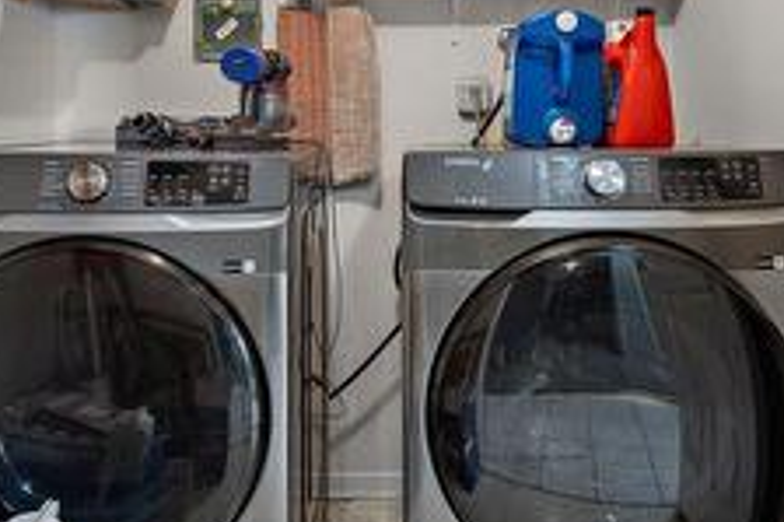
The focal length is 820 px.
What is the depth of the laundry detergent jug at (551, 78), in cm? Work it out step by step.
Edge pixels: (557, 9), (557, 147)
Real size ≈ 31.3 cm
Size in the image = 147 - 9 = 138 px
Distance from the camera = focal length × real size / size in the image = 820 × 31.3 / 138 = 186.0 cm
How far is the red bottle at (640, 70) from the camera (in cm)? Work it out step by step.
Edge pixels: (642, 7), (642, 149)
Real size ≈ 31.6 cm
Size in the image = 149 - 7 = 142 px
Distance from the camera = focal length × real size / size in the image = 820 × 31.6 / 142 = 182.5 cm
